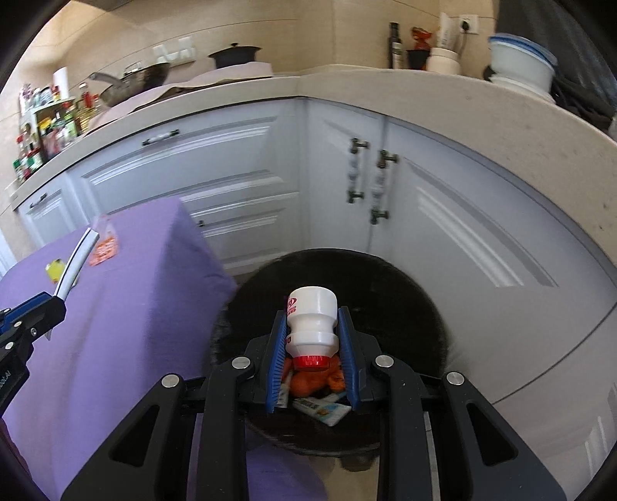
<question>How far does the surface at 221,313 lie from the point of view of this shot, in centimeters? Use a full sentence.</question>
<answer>From the lens, the surface at 221,313 is about 25.8 cm away.</answer>
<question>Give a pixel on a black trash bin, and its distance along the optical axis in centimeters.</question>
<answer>405,293, 30.6 cm</answer>
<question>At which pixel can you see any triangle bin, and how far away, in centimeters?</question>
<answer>I'd need a view that shows the triangle bin, and this one doesn't.</answer>
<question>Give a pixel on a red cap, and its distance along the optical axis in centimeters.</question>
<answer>312,363, 9.6 cm</answer>
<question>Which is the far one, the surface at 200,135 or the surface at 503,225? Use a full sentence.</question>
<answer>Checking the surface at 200,135 against the surface at 503,225, the farther from the camera turns out to be the surface at 200,135.</answer>
